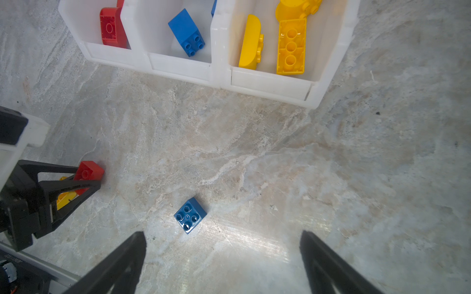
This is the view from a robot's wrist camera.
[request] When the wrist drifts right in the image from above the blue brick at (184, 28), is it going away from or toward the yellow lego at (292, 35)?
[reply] Toward.
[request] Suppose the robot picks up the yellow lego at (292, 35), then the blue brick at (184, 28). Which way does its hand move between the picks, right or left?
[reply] Left.
